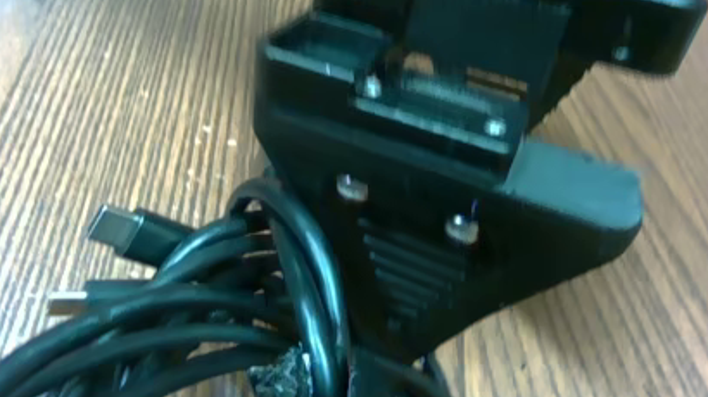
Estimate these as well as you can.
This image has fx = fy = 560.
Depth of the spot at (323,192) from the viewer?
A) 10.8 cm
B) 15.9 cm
A
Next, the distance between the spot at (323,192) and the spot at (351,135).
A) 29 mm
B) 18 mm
B
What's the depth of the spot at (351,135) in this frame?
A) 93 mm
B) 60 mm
A
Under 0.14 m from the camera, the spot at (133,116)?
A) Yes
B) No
B
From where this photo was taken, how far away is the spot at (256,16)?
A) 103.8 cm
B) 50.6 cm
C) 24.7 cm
C
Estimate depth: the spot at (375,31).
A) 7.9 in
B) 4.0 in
B
